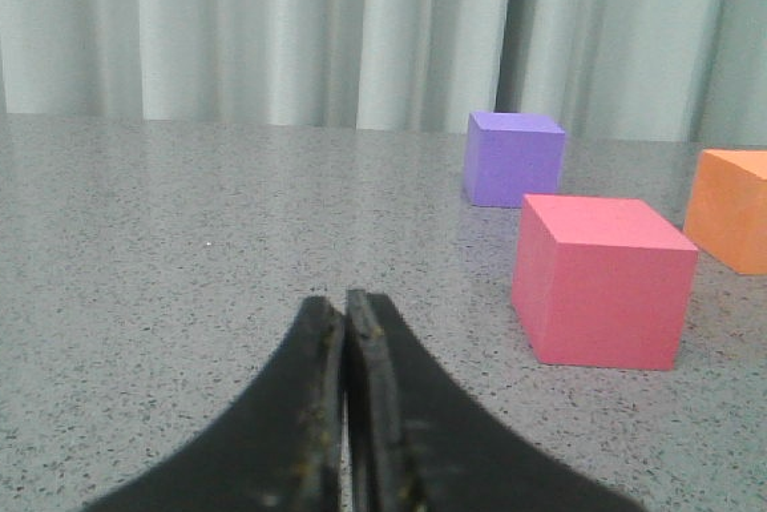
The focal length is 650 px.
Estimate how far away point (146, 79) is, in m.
0.689
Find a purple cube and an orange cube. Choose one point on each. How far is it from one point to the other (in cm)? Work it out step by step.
Purple cube: pixel (515, 160), depth ≈ 47.7 cm
Orange cube: pixel (730, 210), depth ≈ 40.7 cm
Difference in the image plane ≈ 11.9 cm
Depth difference = 47.7 - 40.7 = 7.0 cm
Straight-line distance = sqrt(difference in the image plane^2 + depth difference^2) = sqrt(11.9^2 + 7.0^2) = 13.8 cm
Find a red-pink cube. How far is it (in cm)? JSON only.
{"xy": [601, 281], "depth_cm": 28.3}
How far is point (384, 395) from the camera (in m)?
0.084
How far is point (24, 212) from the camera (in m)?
0.441
